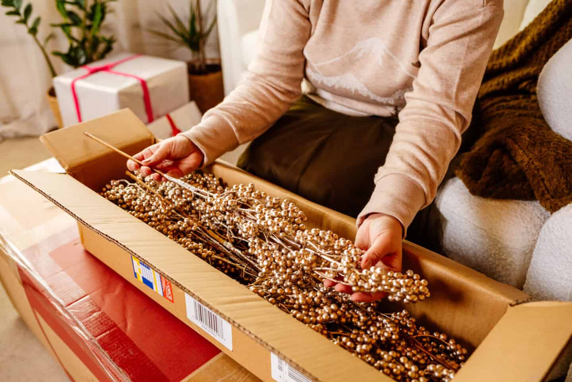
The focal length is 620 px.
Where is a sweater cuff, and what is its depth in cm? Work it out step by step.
Pixel: (395, 199)
Edges: (357, 216), (424, 191)
Size in pixels = sqrt((424 - 357)**2 + (216 - 191)**2) = 72 px
Real size ~ 10.4 cm
Distance = focal length * real size / size in pixels = 620 * 10.4 / 72 = 89.6 cm
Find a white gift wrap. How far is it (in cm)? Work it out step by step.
Pixel: (123, 88)
Edges: (57, 96), (187, 80)
Size in pixels = sqrt((187 - 57)**2 + (96 - 80)**2) = 131 px
Real size ~ 36.1 cm
Distance = focal length * real size / size in pixels = 620 * 36.1 / 131 = 170.9 cm
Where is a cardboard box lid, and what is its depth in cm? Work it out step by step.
Pixel: (96, 153)
Edges: (56, 158), (151, 133)
Size in pixels = sqrt((151 - 56)**2 + (158 - 133)**2) = 98 px
Real size ~ 16.8 cm
Distance = focal length * real size / size in pixels = 620 * 16.8 / 98 = 106.3 cm
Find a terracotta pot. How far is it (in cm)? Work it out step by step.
Pixel: (206, 87)
Edges: (201, 112), (213, 63)
Size in pixels = sqrt((213 - 201)**2 + (112 - 63)**2) = 50 px
Real size ~ 15.7 cm
Distance = focal length * real size / size in pixels = 620 * 15.7 / 50 = 194.7 cm
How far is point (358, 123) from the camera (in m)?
1.124
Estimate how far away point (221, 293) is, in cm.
77.9
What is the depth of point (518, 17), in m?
1.318
